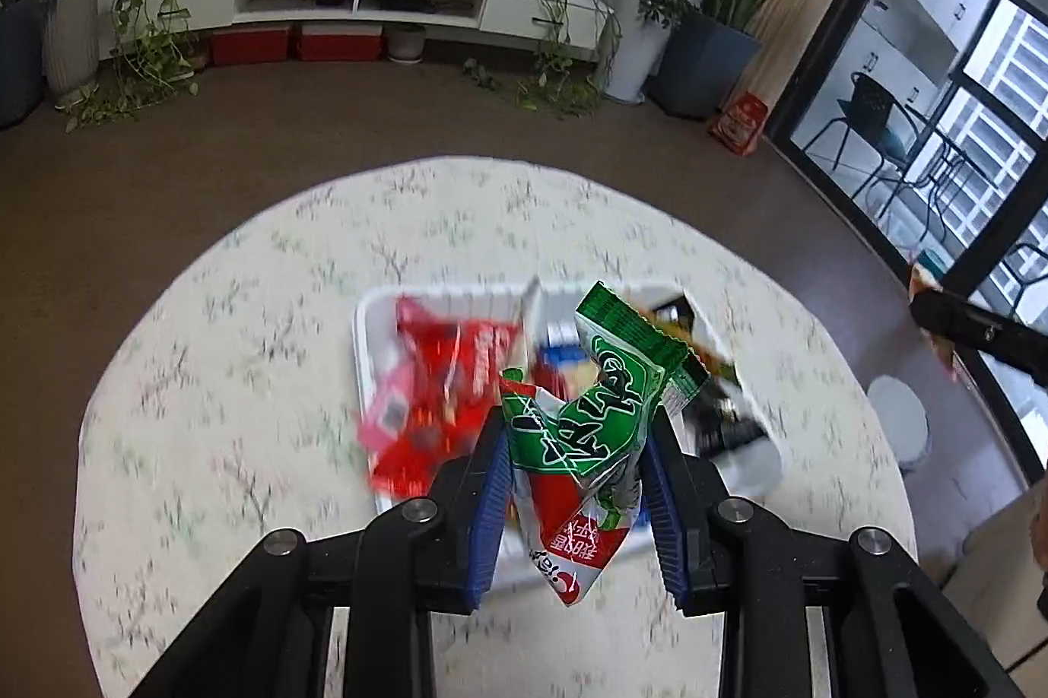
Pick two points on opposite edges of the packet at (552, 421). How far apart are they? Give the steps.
Actual span ≈ 4.0 cm
Edge pixels: (501, 385), (639, 484)
Span in pixels = √((639 − 501)² + (484 − 385)²) = 170 px
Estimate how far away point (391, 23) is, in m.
1.545
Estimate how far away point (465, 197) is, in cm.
43.8
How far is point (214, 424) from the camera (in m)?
0.219
